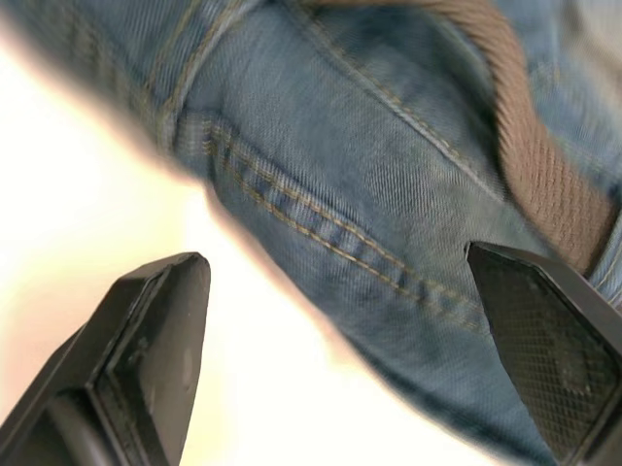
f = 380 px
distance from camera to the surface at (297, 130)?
Roughly 10.9 cm.
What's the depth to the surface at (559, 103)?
Somewhere near 14.2 cm.
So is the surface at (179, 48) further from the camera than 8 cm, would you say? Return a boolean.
True
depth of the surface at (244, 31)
It's 10.8 cm away.
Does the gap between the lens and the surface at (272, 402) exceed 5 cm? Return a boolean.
True
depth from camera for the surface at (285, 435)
Estimated at 11.2 cm.
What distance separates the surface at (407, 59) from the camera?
It's roughly 12.4 cm from the lens.
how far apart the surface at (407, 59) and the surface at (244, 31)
Close to 5.4 cm.
